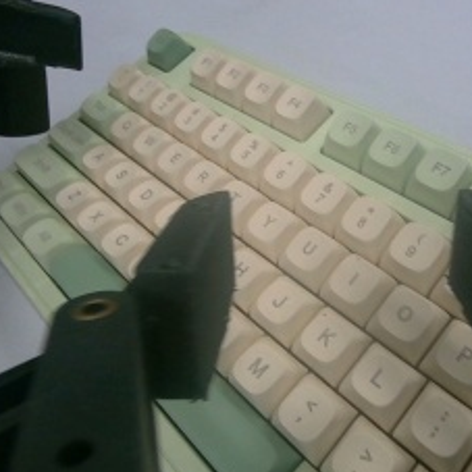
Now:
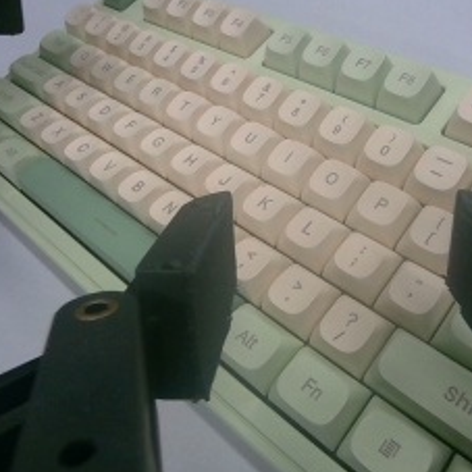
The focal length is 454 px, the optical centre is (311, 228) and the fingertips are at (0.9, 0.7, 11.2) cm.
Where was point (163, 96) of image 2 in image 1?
[210, 183]
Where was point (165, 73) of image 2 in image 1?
[213, 156]
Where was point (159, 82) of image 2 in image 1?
[206, 165]
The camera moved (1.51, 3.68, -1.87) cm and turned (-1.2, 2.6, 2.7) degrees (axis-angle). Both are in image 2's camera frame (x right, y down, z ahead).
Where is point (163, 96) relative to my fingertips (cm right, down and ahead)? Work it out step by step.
In image 1: (210, 183)
Lens distortion: small
Without the rotation = (210, 183) rotated by (1.2, -2.6, -2.7) degrees = (186, 178)
Shift in y = 178 - 96 = 82 px
Pixels from centre = 178 - 228 = -50 px
Depth = (focal length * move down - pixels from centre * move ahead) / shift = (454 * 3.68 - (-50) * (-1.87)) / 82 = (1670.72 - 93.5) / 82 = 1577.22 / 82 = 19.2 cm
Right of the camera = (x - centre x) * depth / focal length = (163 - 311) * 19.2 / 454 = -6.3 cm
Down from the camera = (y - centre y) * depth / focal length = (96 - 228) * 19.2 / 454 = -5.6 cm
From the fingertips = (right, down, depth) - fingertips = (-6.3, -5.6, 19.2) - (0.9, 0.7, 11.2) = (-7.2, -6.3, 8.0) cm
Between the fingers? no
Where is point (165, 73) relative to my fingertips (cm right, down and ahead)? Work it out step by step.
In image 1: (213, 156)
Lens distortion: small
Without the rotation = (213, 156) rotated by (1.2, -2.6, -2.7) degrees = (187, 151)
Shift in y = 151 - 73 = 78 px
Pixels from centre = 151 - 228 = -77 px
Depth = (focal length * move down - pixels from centre * move ahead) / shift = (454 * 3.68 - (-77) * (-1.87)) / 78 = (1670.72 - 143.99) / 78 = 1526.73 / 78 = 19.6 cm
Right of the camera = (x - centre x) * depth / focal length = (165 - 311) * 19.6 / 454 = -6.3 cm
Down from the camera = (y - centre y) * depth / focal length = (73 - 228) * 19.6 / 454 = -6.7 cm
From the fingertips = (right, down, depth) - fingertips = (-6.3, -6.7, 19.6) - (0.9, 0.7, 11.2) = (-7.2, -7.4, 8.4) cm
Between the fingers? no
